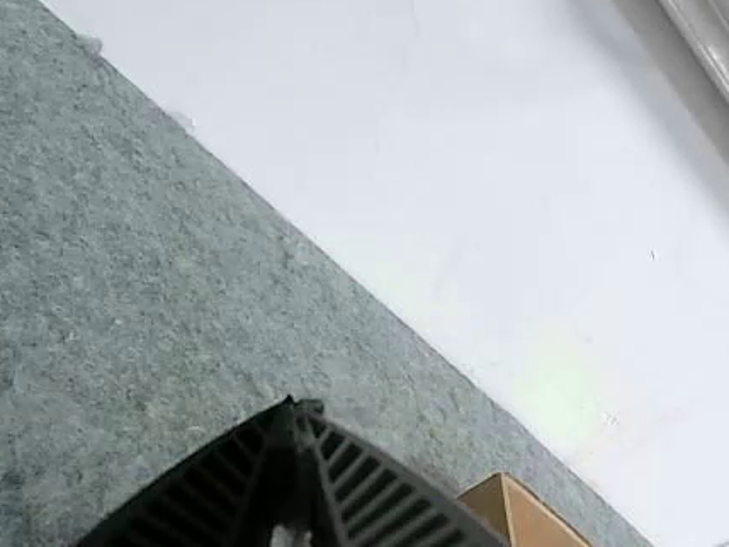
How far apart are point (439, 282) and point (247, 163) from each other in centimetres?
14.9

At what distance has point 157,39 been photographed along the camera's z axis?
1.362 ft

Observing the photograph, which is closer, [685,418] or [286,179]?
[286,179]

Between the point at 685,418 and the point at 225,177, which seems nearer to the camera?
the point at 225,177

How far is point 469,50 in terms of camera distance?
425 millimetres

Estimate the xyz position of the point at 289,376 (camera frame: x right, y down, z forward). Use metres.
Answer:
(-0.037, 0.050, 0.372)

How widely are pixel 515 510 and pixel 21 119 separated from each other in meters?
0.310

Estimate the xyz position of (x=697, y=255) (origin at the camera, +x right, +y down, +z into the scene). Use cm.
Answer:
(21.3, -1.1, 50.7)

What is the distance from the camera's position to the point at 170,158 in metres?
0.410

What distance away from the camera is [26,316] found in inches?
10.33

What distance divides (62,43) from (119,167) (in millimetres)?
80

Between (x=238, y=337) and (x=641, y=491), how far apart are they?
425mm

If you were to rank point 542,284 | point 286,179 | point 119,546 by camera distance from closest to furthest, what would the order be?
point 119,546, point 286,179, point 542,284

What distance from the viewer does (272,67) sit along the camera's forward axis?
1.397ft

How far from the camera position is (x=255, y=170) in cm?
46.0

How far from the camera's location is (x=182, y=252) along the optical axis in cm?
36.5

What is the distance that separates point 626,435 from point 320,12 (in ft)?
1.290

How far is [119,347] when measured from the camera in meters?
0.290

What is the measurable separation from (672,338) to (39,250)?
0.428 m

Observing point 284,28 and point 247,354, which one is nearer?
point 247,354

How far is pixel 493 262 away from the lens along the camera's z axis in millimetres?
504

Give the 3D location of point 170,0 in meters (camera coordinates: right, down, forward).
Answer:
(-0.101, -0.142, 0.404)

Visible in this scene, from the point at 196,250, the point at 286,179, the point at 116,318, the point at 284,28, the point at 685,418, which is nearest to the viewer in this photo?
the point at 116,318
